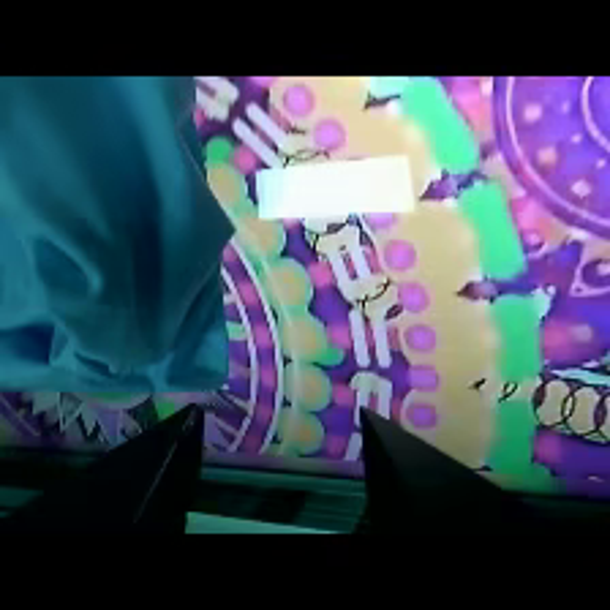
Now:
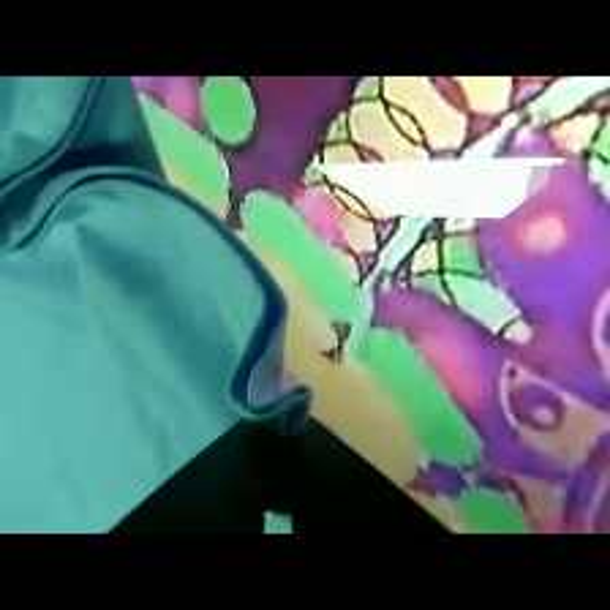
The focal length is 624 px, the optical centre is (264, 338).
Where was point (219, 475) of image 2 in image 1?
on the gripper
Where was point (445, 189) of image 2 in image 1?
out of view
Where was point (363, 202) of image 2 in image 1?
out of view
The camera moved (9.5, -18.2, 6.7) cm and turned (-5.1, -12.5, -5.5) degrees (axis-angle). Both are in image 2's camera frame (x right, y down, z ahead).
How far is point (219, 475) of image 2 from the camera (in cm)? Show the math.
In image 1: it moves with the camera, so can't triangulate
Depth ≈ 14.0 cm
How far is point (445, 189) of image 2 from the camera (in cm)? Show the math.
In image 1: out of view, so can't triangulate
Depth ≈ 17.1 cm
